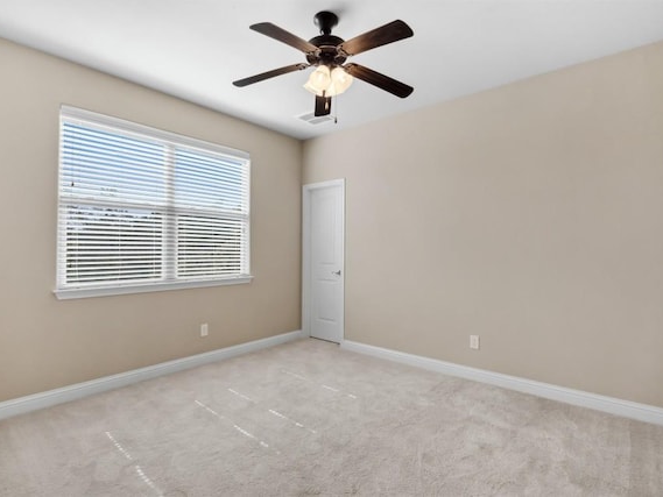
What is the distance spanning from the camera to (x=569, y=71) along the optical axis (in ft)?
9.46

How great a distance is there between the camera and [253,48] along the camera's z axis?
272 centimetres

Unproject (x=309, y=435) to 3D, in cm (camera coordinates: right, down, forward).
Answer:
(-14, 125, 242)

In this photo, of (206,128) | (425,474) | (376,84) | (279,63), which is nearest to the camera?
(425,474)

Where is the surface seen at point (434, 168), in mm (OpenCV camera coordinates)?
(1063, -829, 3720)

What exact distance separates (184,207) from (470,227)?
9.42ft

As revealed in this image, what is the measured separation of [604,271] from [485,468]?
5.77ft

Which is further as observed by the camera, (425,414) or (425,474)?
(425,414)

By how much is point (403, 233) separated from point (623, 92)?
216 centimetres

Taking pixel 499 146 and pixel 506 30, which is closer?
pixel 506 30

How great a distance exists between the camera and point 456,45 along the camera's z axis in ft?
8.64

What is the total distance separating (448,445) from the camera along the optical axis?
227 cm

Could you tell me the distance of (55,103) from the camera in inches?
115

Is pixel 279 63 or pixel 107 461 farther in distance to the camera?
pixel 279 63

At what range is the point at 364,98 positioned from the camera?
3586mm

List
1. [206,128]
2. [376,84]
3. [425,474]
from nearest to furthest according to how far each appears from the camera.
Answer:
[425,474]
[376,84]
[206,128]

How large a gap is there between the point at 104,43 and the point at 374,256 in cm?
310

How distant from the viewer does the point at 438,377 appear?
3476 mm

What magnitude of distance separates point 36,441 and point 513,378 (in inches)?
140

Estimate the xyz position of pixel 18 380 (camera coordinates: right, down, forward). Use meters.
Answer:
(-2.31, 0.97, 2.76)

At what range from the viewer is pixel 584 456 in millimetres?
2128

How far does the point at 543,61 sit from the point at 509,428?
9.14 feet

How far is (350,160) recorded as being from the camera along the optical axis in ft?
14.7
